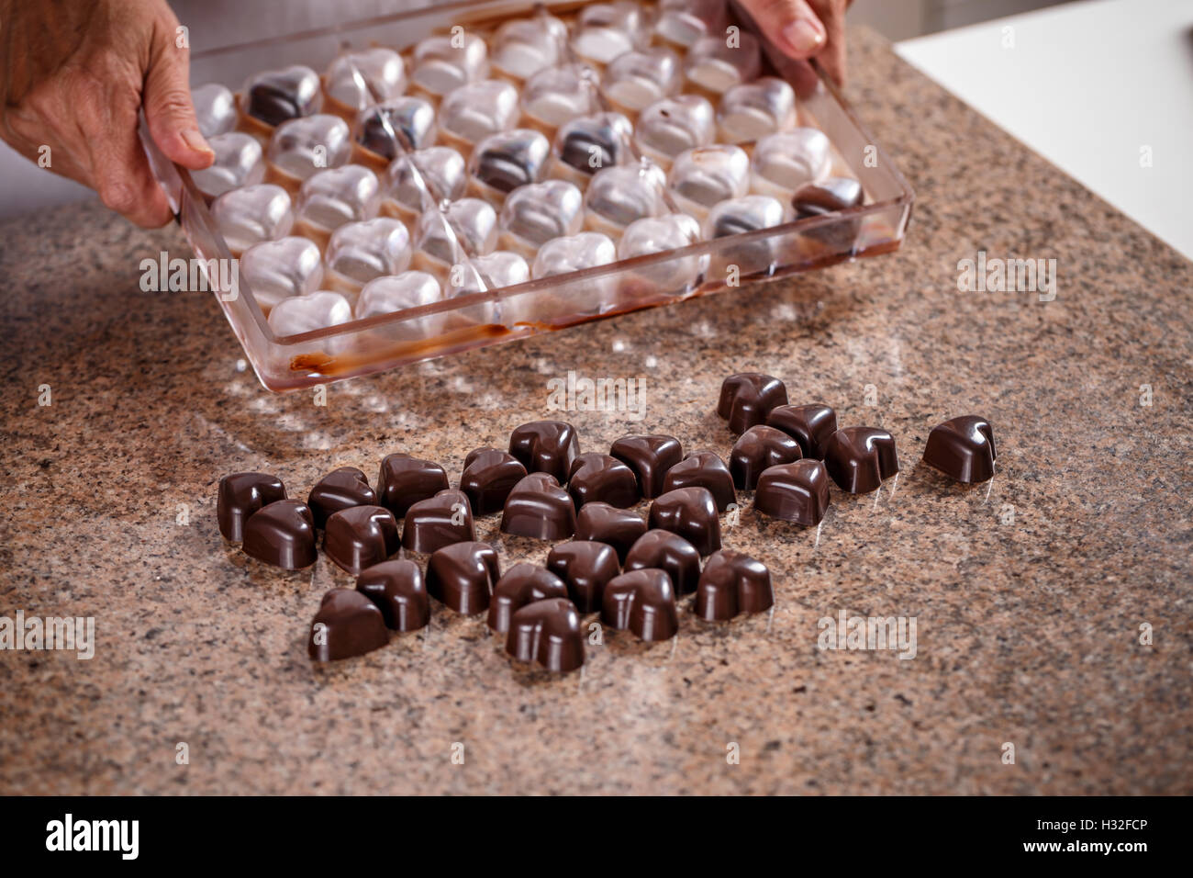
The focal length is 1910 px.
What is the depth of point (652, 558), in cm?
70.7
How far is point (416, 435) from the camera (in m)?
0.799
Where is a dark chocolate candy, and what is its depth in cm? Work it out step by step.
Pixel: (521, 591)
Endpoints: (489, 613), (551, 572)
Size in the image = √((551 - 489)² + (613 - 572)²) = 74 px
Actual size ≈ 2.7 cm
Distance from the camera = focal length × actual size / size in the image = 1910 × 2.7 / 74 = 69.7 cm
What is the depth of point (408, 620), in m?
0.700
